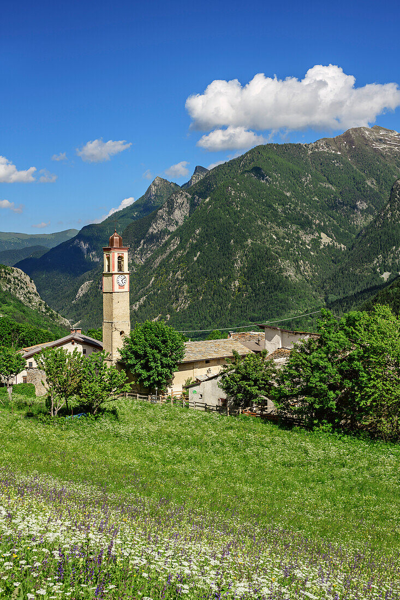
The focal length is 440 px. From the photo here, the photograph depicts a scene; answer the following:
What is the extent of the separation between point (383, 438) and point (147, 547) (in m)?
21.6

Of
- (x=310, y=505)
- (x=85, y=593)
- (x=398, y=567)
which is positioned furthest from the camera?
(x=310, y=505)

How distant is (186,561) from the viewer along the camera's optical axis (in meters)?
7.81

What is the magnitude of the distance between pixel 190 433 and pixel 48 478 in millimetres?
13466

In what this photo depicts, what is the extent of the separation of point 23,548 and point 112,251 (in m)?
38.9

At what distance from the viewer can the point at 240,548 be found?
924cm

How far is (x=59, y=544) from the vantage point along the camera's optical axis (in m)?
7.71

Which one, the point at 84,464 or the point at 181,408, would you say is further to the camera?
the point at 181,408

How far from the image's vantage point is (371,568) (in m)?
9.55

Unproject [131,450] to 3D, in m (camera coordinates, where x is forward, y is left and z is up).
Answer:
(22.12, 3.45, -7.56)

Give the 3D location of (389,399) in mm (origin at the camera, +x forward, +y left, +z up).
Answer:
(25359, -10913, -5692)

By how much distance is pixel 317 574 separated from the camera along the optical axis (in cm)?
845

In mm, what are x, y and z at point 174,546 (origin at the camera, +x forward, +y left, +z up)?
(8453, 481, -4719)

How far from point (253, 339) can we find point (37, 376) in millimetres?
29675

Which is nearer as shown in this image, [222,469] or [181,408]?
[222,469]

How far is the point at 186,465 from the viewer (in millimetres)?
20000

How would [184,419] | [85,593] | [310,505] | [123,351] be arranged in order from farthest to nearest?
[123,351]
[184,419]
[310,505]
[85,593]

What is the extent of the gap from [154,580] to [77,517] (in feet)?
10.6

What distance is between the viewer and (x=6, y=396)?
41.0 meters

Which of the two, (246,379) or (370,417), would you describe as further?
(246,379)

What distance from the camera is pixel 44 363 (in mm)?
30547

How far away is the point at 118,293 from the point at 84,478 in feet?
97.4

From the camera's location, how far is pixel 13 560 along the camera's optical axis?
6.82m
